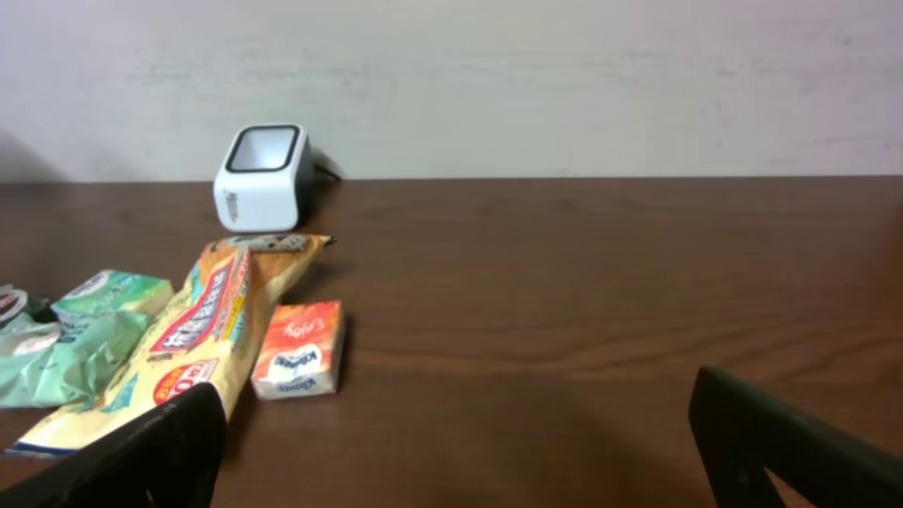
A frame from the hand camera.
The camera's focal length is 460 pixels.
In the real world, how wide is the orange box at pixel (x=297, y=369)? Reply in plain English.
To fit around the orange box at pixel (x=297, y=369), the fingers should spread 5.3 cm.
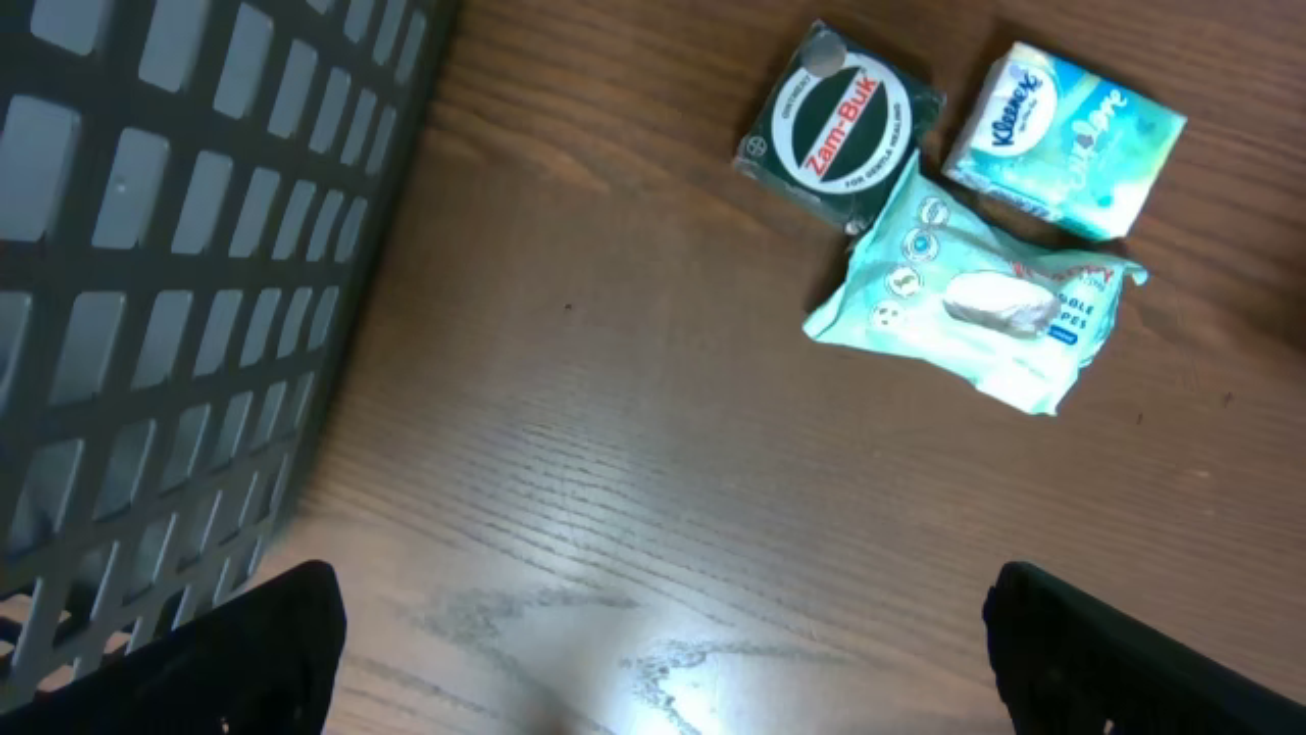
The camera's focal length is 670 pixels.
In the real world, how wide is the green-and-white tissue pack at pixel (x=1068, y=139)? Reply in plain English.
To fit around the green-and-white tissue pack at pixel (x=1068, y=139), the fingers should spread 7.5 cm.
